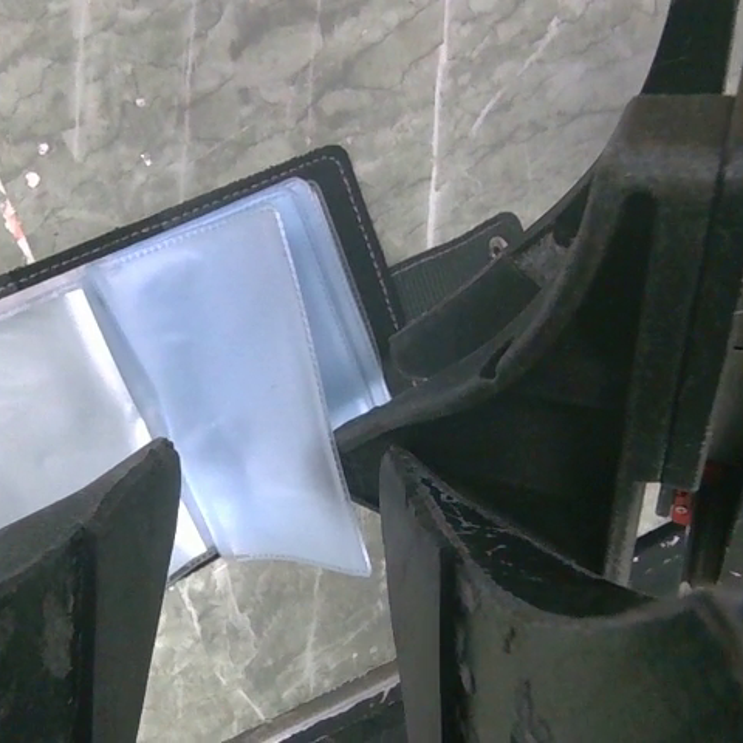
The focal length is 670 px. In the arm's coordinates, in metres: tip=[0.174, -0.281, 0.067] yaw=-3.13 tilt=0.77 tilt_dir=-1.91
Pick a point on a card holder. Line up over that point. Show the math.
Card holder: at (191, 333)
Going straight down, the gripper lands at: (234, 407)
Error right in the image ≈ -0.012 m
Error up in the image ≈ 0.021 m
Image right, in the arm's axes = (cos(yaw), sin(yaw)) = (cos(-3.13), sin(-3.13)) = (-1.000, -0.012)
Image up, in the arm's axes = (-sin(yaw), cos(yaw)) = (0.012, -1.000)
Move = error right × image right + error up × image up = -0.012 × (-1.000, -0.012) + 0.021 × (0.012, -1.000) = (0.012, -0.021) m
Goal = tip + move = (0.174, -0.281) + (0.012, -0.021) = (0.186, -0.302) m
Length of the move = √(0.012² + (-0.021)²) = 0.024 m
Already lined up (within 0.02 m)? 0.024 ≥ 0.02, so no
